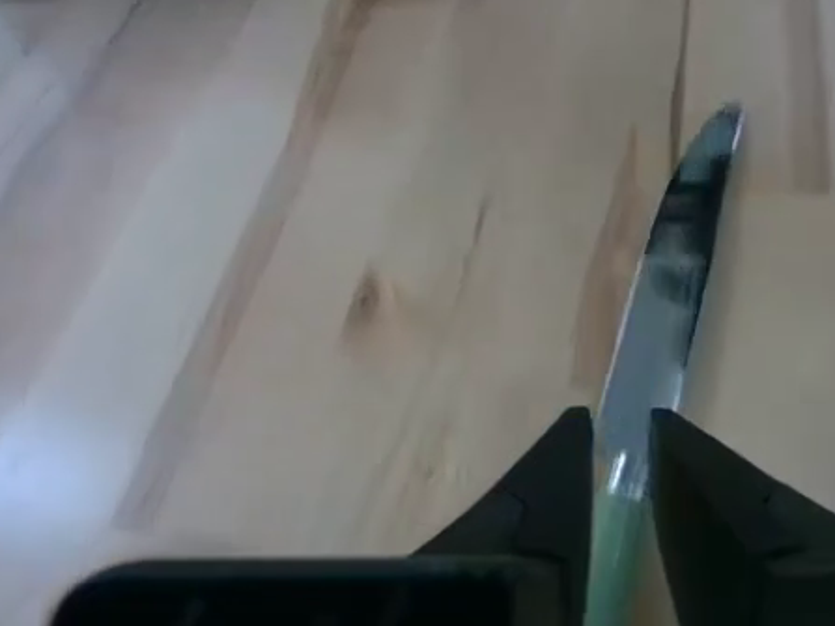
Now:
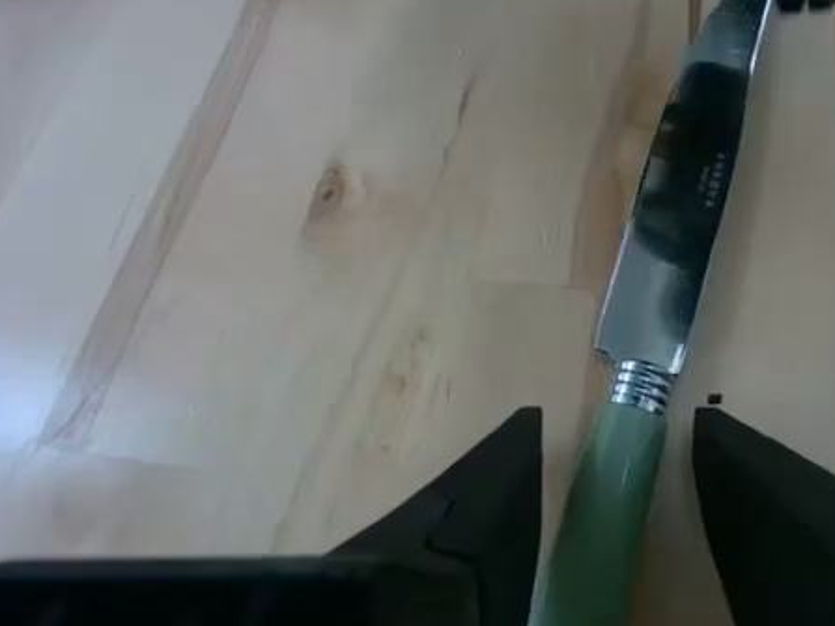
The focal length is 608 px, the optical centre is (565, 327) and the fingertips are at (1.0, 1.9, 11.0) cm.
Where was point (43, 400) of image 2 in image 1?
[112, 490]
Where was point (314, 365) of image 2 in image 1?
[353, 456]
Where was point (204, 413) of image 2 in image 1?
[257, 498]
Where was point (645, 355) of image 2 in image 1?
[636, 441]
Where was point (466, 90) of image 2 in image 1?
[482, 210]
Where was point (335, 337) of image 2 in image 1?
[371, 431]
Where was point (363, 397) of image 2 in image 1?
[395, 484]
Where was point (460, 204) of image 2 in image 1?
[478, 312]
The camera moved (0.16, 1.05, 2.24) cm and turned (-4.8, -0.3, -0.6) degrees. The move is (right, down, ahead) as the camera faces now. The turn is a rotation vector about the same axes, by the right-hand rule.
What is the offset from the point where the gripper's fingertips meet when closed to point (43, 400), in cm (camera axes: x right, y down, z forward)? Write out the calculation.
In image 1: (112, 490)
Lens distortion: small
Corrected for the turn = (112, 490) rotated by (4.8, 0.3, 0.6) degrees = (124, 431)
Parallax in x = 124 - 43 = 81 px
Pixels from centre = 124 - 565 = -441 px
Depth = (focal length · move right - pixels from centre · move ahead) / parallax = (608 · 0.16 - (-441) · 2.24) / 81 = (97.28 - (-987.84)) / 81 = 1085.12 / 81 = 13.4 cm
Right of the camera ≈ -11.7 cm
Down from the camera ≈ 1.7 cm
From the fingertips = (right, down, depth) - fingertips = (-11.7, 1.7, 13.4) - (1.0, 1.9, 11.0) = (-12.7, -0.2, 2.4) cm
Between the fingers? no
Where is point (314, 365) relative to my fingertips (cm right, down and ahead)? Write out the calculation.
In image 1: (353, 456)
Lens distortion: small
Corrected for the turn = (353, 456) rotated by (4.8, 0.3, 0.6) degrees = (358, 401)
Parallax in x = 358 - 314 = 44 px
Pixels from centre = 358 - 565 = -207 px
Depth = (focal length · move right - pixels from centre · move ahead) / parallax = (608 · 0.16 - (-207) · 2.24) / 44 = (97.28 - (-463.68)) / 44 = 560.96 / 44 = 12.7 cm
Right of the camera = (x - centre x) · depth / focal length = (314 - 565) · 12.7 / 608 = -5.2 cm
Down from the camera = (y - centre y) · depth / focal length = (365 - 327) · 12.7 / 608 = 0.8 cm
From the fingertips = (right, down, depth) - fingertips = (-5.2, 0.8, 12.7) - (1.0, 1.9, 11.0) = (-6.2, -1.1, 1.7) cm
Between the fingers? no
